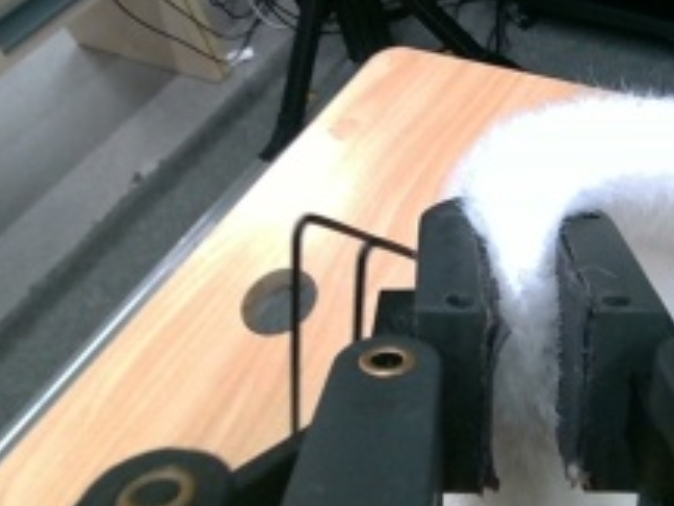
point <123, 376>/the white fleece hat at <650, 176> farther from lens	Point <123, 376>.
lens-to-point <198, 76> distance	170.0 cm.
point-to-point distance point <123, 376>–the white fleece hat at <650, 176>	37.0 cm.
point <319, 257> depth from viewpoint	45.1 cm.
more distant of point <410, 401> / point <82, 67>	Point <82, 67>.
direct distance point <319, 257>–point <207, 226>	95.4 cm.
